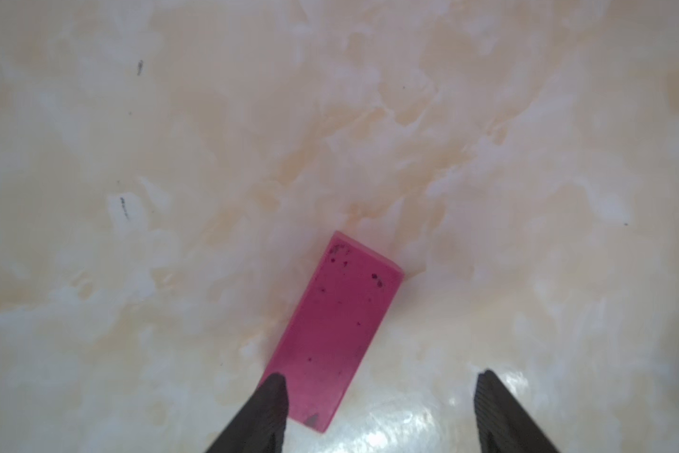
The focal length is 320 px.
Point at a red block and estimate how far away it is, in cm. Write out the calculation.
Location: (356, 279)
Opposite edges: (293, 314), (365, 351)
Size in the image = √((365 − 293)² + (351 − 314)²) = 81 px
True size ≈ 2.8 cm
Depth = focal length × true size / size in the image = 320 × 2.8 / 81 = 11.1 cm
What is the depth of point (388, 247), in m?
0.12
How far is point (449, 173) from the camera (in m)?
0.12
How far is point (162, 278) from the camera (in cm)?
12.0
